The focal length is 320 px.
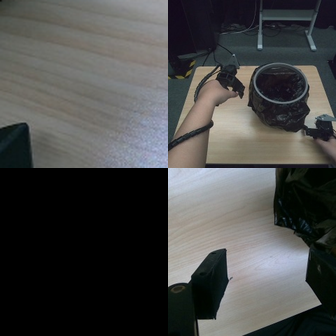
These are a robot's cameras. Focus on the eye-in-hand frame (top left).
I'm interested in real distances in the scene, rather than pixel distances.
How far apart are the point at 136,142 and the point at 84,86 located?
0.099ft

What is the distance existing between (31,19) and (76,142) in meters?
0.06

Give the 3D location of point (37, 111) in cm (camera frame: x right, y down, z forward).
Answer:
(-1.6, 1.0, 11.8)

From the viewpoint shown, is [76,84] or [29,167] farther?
[76,84]

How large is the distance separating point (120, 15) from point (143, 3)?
0.49 inches

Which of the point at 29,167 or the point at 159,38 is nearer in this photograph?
the point at 29,167

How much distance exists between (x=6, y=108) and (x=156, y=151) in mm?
56

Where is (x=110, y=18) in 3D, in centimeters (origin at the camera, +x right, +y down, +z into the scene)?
(1.2, -2.8, 14.0)

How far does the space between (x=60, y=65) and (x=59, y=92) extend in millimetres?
13

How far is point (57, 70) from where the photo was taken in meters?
0.13

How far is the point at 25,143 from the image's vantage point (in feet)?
0.28

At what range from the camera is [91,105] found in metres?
0.12

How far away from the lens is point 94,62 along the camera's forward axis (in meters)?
0.13

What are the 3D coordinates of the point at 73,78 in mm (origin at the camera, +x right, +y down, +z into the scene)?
(-3, -2, 125)

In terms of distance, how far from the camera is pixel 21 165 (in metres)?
0.08

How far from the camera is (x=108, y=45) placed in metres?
0.13

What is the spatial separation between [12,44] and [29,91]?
0.082 ft

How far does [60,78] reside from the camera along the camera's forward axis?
125 mm

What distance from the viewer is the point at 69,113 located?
0.381 ft

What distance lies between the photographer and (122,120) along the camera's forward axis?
111 millimetres
